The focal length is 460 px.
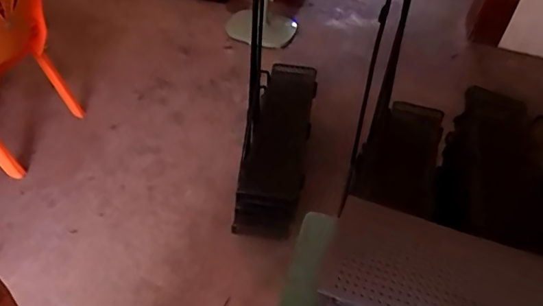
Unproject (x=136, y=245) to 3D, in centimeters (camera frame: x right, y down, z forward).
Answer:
(-34.6, 23.7, 118.2)

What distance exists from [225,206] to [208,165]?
0.162 metres

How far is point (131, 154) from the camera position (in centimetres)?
137.5

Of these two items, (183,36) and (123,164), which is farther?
(183,36)

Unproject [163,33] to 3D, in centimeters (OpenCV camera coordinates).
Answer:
(-41.6, -45.8, 178.0)

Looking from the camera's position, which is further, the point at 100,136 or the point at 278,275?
the point at 100,136

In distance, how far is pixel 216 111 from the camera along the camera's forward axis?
160.9cm

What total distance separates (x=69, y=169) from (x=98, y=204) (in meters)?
0.171

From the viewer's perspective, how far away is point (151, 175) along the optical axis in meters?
1.336

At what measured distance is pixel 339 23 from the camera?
204.9 cm

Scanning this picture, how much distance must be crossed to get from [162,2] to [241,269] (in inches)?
48.01

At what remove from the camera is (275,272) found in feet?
3.746

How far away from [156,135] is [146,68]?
1.222 feet

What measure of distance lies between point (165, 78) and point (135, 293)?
85.2 cm

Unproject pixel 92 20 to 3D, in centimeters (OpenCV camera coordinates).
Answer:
(-68.9, -50.9, 178.4)

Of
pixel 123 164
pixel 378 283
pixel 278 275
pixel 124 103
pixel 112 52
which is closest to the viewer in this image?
pixel 378 283

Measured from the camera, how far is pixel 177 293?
3.604 ft

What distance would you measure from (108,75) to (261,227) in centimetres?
87.4

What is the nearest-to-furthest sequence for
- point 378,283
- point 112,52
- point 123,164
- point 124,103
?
point 378,283 → point 123,164 → point 124,103 → point 112,52

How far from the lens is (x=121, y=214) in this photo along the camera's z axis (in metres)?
1.239

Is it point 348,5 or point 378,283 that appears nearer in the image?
point 378,283

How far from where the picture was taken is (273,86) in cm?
136.8

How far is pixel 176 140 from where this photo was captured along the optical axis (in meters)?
1.443
